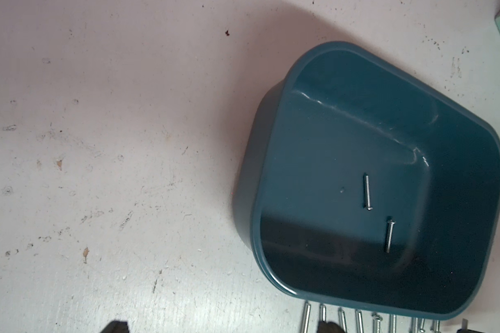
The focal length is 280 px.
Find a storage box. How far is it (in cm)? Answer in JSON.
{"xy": [444, 217], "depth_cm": 28.7}
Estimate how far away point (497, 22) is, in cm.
33.0
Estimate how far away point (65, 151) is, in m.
0.190
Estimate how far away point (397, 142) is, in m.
0.287
